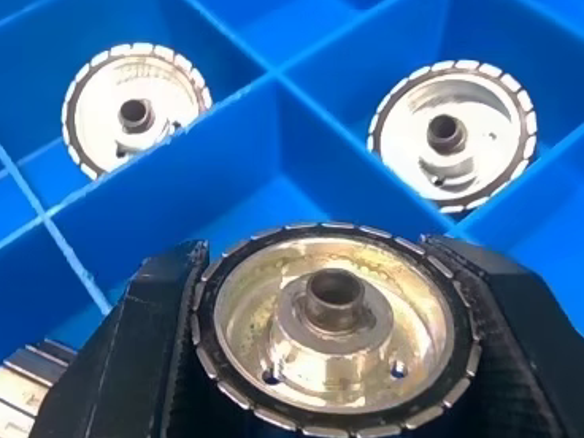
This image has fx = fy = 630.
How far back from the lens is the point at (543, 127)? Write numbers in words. one hundred seventy millimetres
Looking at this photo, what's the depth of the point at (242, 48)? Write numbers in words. one hundred forty-six millimetres
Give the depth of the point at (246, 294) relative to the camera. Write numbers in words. eighty-two millimetres
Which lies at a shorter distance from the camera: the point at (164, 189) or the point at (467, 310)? the point at (467, 310)
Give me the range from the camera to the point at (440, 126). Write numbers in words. one hundred fifty millimetres
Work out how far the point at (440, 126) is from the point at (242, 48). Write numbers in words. fifty millimetres
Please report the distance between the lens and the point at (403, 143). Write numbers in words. one hundred fifty-four millimetres
